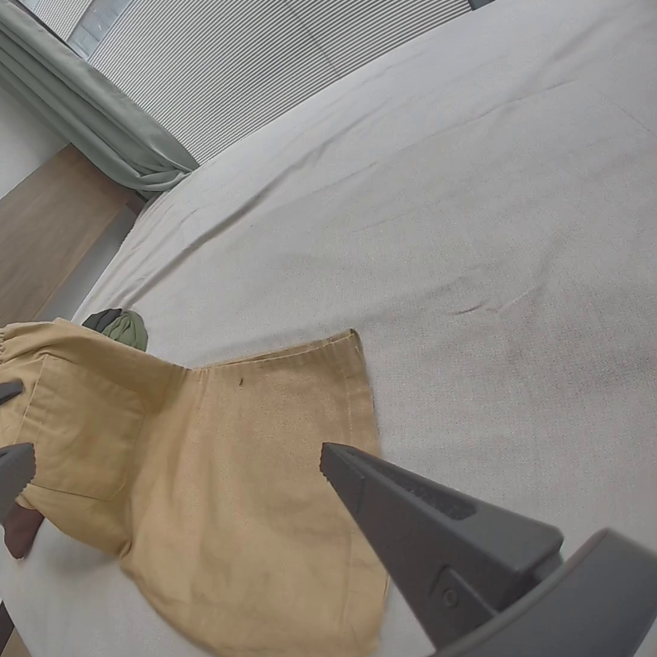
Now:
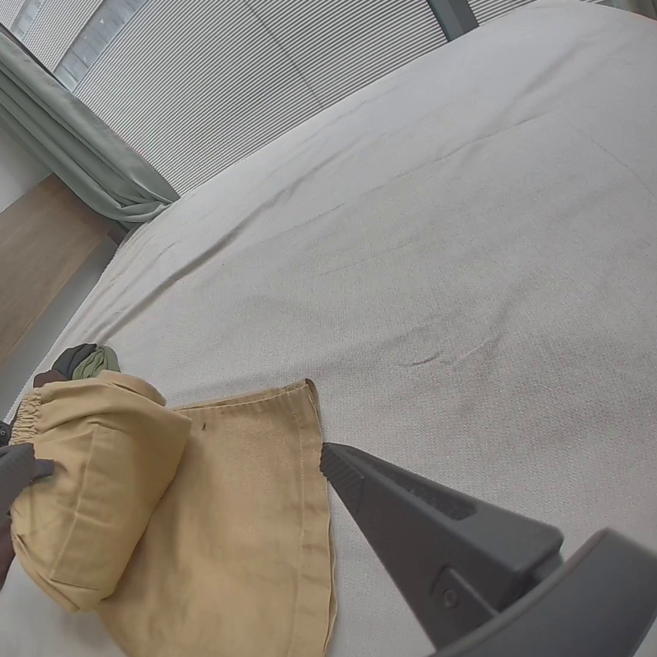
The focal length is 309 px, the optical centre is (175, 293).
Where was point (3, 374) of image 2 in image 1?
hidden
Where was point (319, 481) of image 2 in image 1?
[368, 431]
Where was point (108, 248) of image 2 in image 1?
[127, 218]
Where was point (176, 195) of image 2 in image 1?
[195, 163]
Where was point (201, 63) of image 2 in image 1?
[220, 28]
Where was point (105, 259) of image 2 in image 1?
[125, 229]
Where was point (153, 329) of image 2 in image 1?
[180, 292]
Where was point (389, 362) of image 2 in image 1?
[434, 311]
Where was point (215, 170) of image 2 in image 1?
[235, 138]
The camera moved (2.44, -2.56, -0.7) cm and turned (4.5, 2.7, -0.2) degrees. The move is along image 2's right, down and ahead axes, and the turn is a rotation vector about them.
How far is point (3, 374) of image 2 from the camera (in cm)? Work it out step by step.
Match in image 1: hidden, so can't triangulate
Estimated depth ≈ 96.4 cm
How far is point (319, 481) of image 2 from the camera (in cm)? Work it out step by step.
Match in image 1: (368, 431)
Lens distortion: too large to triangulate
Estimated depth ≈ 20.1 cm
